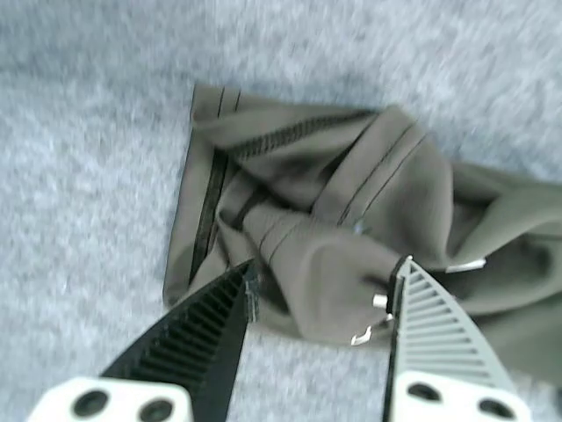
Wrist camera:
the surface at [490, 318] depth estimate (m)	0.184
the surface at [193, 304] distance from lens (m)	0.104
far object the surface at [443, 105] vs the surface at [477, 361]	surface at [443, 105]
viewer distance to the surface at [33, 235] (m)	0.180
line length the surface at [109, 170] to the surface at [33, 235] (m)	0.047
